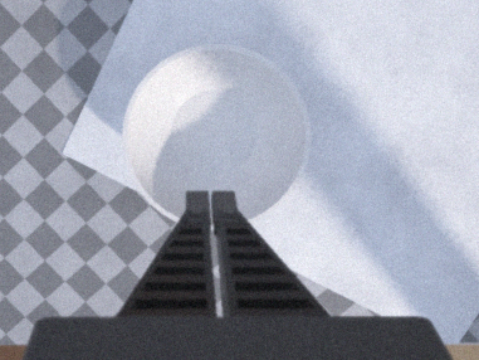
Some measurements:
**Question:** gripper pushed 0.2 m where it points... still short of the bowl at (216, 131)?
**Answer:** no

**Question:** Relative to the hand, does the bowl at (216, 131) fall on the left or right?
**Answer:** right

